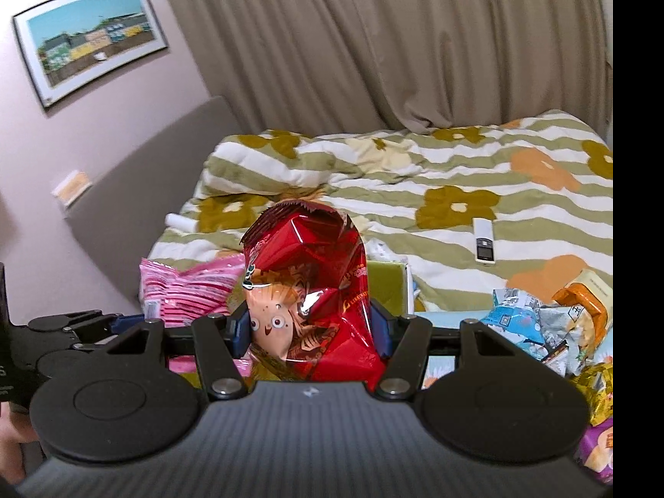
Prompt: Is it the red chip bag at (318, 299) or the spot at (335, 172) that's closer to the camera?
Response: The red chip bag at (318, 299)

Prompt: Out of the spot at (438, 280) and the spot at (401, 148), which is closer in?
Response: The spot at (438, 280)

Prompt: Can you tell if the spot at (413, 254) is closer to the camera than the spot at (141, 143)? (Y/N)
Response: Y

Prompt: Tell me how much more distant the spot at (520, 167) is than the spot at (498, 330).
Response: 18.8 in

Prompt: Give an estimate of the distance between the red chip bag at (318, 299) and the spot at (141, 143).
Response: 53.0 in

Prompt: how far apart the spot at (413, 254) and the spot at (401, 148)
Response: 20.9 in

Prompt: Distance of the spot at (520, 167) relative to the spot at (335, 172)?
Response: 27.2 in

